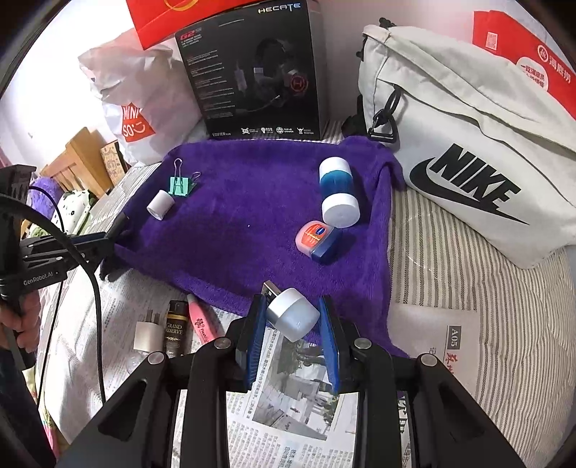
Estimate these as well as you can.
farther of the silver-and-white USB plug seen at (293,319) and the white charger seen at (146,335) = white charger
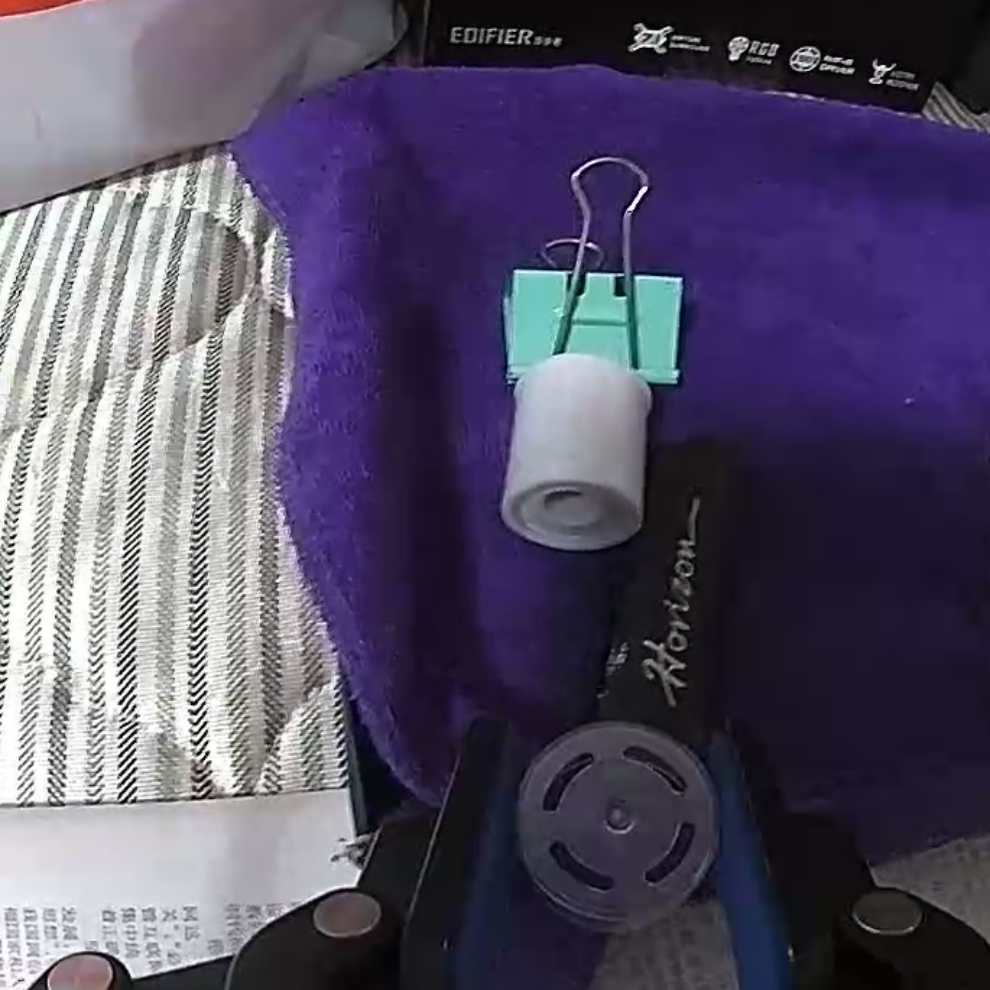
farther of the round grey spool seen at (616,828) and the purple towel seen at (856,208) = purple towel
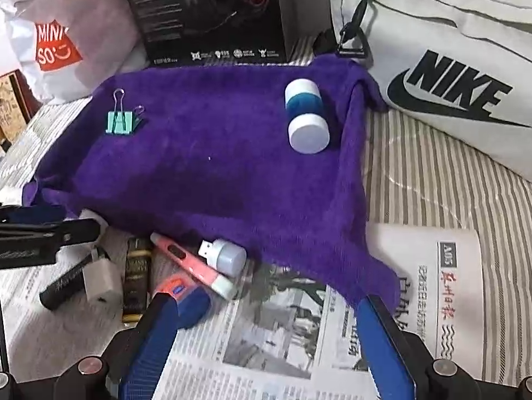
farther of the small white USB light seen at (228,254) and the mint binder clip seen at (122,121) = mint binder clip
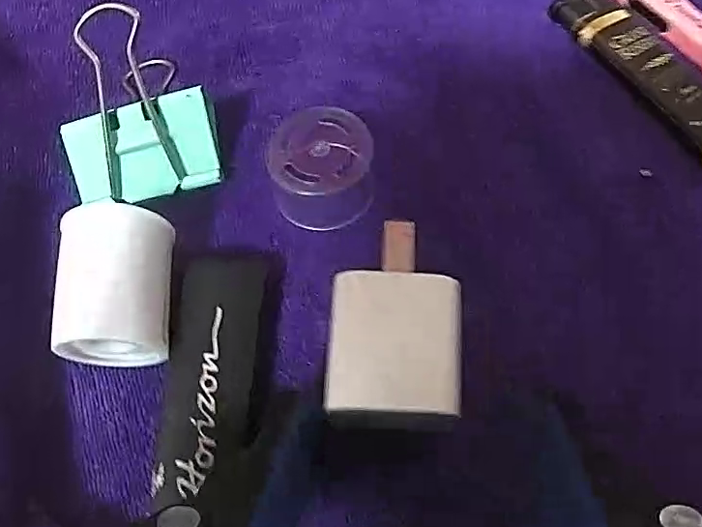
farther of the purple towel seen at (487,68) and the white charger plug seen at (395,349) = purple towel
